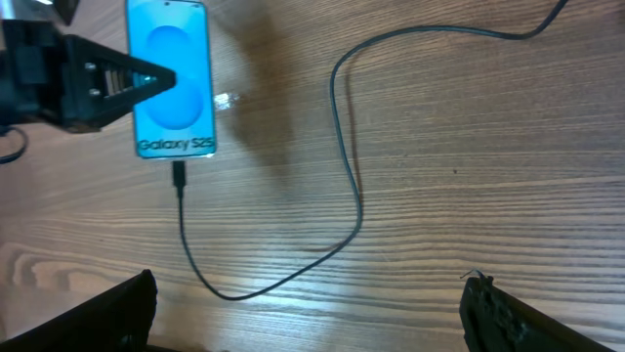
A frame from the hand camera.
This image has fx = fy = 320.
Lining up with the phone at pixel [168, 23] — what's the left/right and up/down move for the gripper?
Left: 12.7 centimeters, up: 7.7 centimeters

Tell me the along-axis distance from the gripper's tips to the phone at pixel [168, 23].
About 23.8 centimeters

